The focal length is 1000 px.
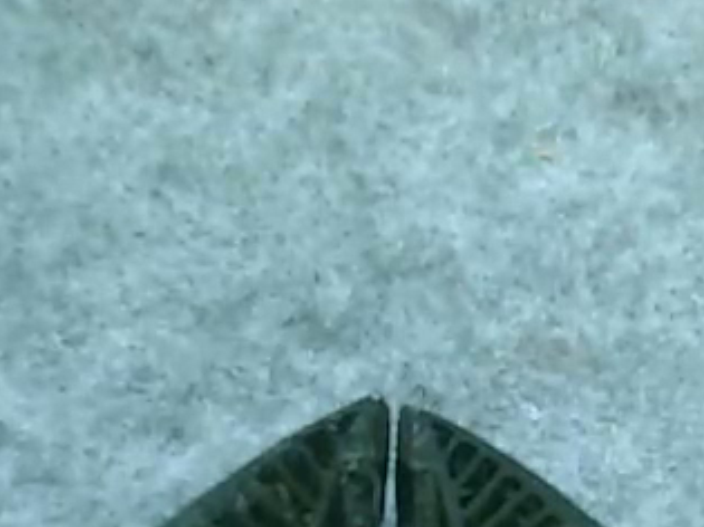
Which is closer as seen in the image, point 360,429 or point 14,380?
point 360,429

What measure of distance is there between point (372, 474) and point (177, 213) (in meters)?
0.049

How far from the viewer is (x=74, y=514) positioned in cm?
13.7

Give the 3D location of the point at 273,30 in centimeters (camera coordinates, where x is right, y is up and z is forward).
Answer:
(-1.1, 3.3, 14.3)

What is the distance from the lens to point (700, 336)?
135mm

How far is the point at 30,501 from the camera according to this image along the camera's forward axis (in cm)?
13.8

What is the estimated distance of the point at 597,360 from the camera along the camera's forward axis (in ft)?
0.443

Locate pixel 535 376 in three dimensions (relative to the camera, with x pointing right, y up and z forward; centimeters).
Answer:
(2.5, -1.5, 13.5)

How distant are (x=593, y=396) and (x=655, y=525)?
0.062 feet

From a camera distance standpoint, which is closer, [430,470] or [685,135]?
[430,470]

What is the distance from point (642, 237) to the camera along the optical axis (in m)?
0.136

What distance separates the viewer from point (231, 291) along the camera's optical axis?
13.9 cm

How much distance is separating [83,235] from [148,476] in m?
0.034

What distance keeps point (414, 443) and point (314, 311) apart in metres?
0.028

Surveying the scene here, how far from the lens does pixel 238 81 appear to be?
143 mm

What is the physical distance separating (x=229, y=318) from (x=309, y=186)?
2.1 cm

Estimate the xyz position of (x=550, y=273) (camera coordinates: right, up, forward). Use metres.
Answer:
(0.027, -0.001, 0.137)

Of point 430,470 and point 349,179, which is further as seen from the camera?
point 349,179

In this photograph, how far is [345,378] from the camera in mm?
137

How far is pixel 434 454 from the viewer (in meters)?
0.115
